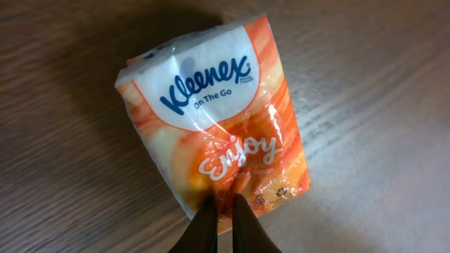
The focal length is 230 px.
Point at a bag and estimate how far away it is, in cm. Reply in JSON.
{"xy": [202, 88], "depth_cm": 6.8}
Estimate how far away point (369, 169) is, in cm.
15.8
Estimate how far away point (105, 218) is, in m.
0.093
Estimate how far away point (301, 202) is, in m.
0.137
